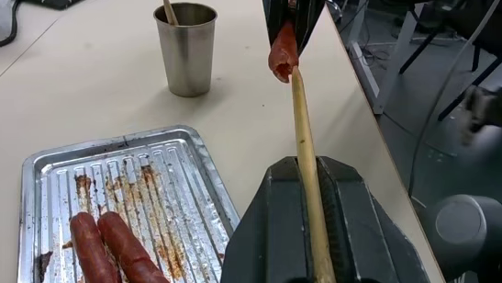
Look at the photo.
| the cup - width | 5.1 cm. |
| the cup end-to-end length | 10.0 cm. |
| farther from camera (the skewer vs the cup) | The cup. |
